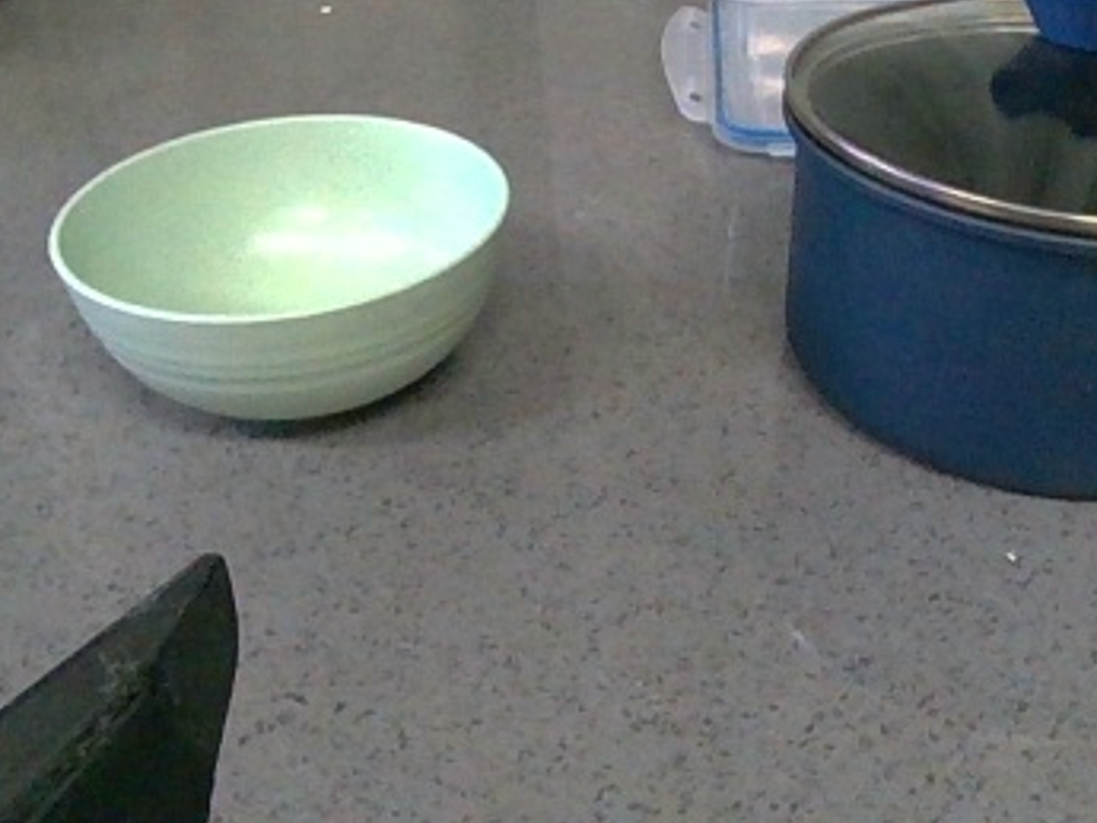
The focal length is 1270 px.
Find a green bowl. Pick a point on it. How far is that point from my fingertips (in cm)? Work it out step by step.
Where the fingertips would meet: at (727, 591), depth ≈ 10.0 cm
Green bowl: at (278, 268), depth ≈ 44.2 cm
Forward = object depth - fingertip depth = 44.2 - 10.0 = 34.2 cm
Right of the fingertips ≈ -13.0 cm
Down from the fingertips ≈ -3.6 cm
Total distance = √(forward² + right² + down²) = √(34.2² + (-13.0)² + (-3.6)²) = 36.8 cm
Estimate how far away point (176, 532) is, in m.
0.35
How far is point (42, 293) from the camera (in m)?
0.46
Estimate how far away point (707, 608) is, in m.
0.32
